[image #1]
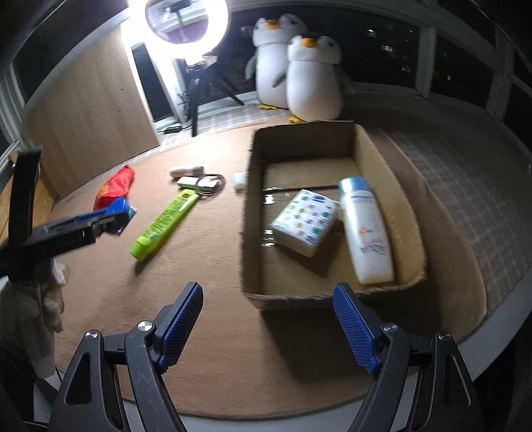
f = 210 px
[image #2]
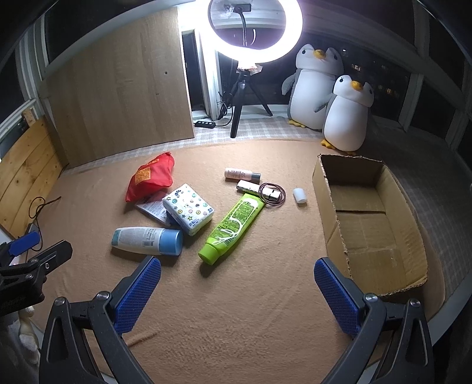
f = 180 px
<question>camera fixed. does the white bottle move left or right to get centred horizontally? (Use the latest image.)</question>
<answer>Right.</answer>
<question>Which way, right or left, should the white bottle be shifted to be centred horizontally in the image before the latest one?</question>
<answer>Left.</answer>
